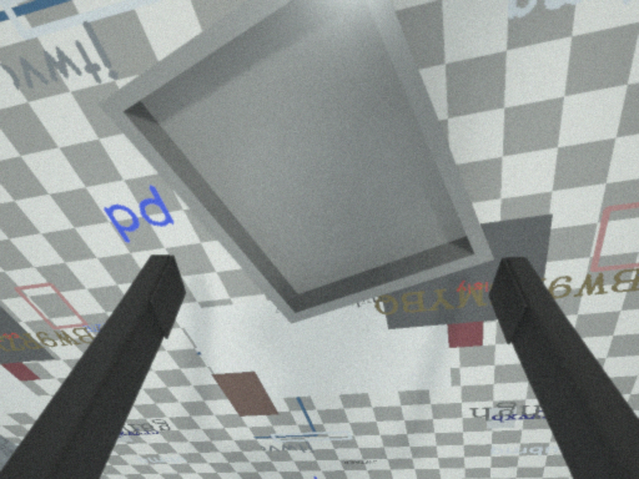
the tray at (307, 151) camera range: 14.3 cm.
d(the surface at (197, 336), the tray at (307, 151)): 12.9 cm.
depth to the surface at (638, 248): 16.1 cm.
